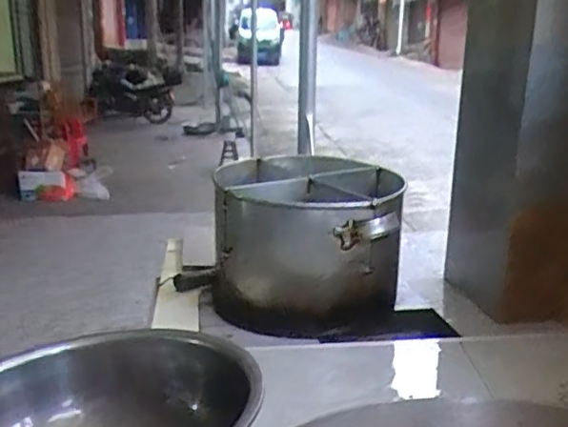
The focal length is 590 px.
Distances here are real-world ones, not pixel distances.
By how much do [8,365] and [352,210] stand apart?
58.6cm

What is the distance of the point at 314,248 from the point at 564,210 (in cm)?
48.6

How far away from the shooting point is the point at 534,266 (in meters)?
1.161

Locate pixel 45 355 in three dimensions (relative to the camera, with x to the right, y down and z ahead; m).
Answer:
(-0.292, 0.173, 0.722)

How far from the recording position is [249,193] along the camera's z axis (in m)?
1.147

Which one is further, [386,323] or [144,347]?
[386,323]

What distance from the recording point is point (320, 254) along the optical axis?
1074mm

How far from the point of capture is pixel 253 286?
113.3 centimetres

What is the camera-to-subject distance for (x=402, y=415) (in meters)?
0.773

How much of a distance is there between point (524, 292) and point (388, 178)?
1.207ft

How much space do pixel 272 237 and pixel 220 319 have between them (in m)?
0.240

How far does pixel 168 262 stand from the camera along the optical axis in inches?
59.79

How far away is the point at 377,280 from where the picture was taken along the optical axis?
3.613ft

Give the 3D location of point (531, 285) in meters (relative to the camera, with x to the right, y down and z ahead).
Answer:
(0.490, 0.143, 1.170)

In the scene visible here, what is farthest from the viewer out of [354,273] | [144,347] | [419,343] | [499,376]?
[354,273]

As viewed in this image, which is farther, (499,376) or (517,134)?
(517,134)

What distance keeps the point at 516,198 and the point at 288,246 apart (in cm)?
47.4

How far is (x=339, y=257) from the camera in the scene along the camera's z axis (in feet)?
3.535

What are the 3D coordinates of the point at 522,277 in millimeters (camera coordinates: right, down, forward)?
(475, 128, 1174)

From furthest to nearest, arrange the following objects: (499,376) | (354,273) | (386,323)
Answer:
1. (386,323)
2. (354,273)
3. (499,376)

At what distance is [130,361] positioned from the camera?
742 mm

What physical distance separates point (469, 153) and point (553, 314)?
15.88 inches

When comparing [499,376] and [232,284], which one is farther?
[232,284]
